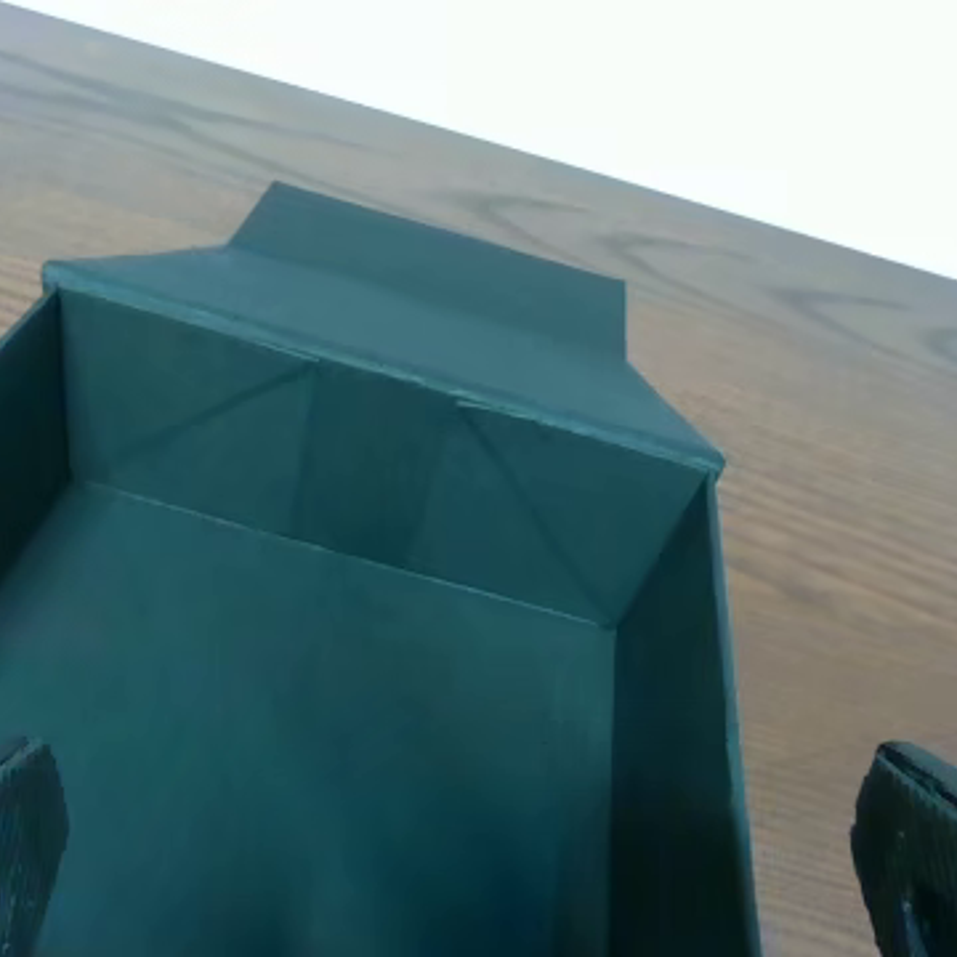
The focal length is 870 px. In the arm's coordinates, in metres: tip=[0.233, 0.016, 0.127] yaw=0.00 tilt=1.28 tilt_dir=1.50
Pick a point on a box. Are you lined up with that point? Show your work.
Box: at (277, 543)
Going straight down, the gripper lands: below the picture
Offset right in the picture ≈ -0.028 m
Offset up in the picture ≈ 0.154 m
Picture right, in the arm's axes = (cos(yaw), sin(yaw)) = (cos(0.00), sin(0.00)) = (1.000, 0.000)
Picture up, in the arm's axes = (-sin(yaw), cos(yaw)) = (0.000, 1.000)
Move = offset right * picture right + offset up * picture up = -0.028 * (1.000, 0.000) + 0.154 * (0.000, 1.000) = (-0.028, 0.154) m
Target = tip + move = (0.233, 0.016) + (-0.028, 0.154) = (0.205, 0.170) m
Distance to move = sqrt((-0.028)^2 + 0.154^2) = 0.157 m
Lined up (within 0.02 m)? 0.157 >= 0.02, so no
